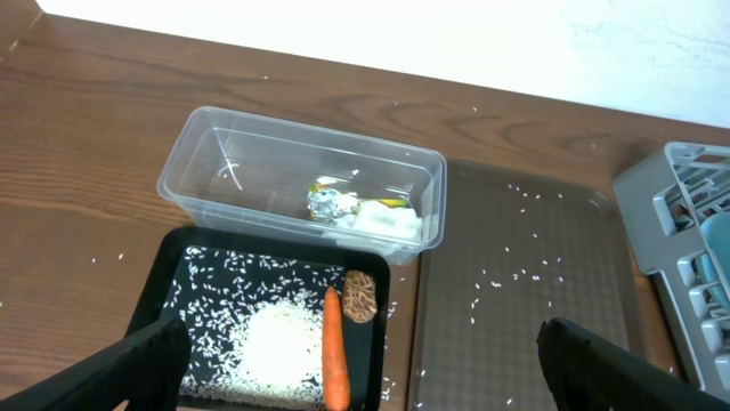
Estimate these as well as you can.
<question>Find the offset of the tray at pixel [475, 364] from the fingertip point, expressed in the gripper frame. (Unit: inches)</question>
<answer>right: 5.1, down: 11.6, forward: 9.6</answer>
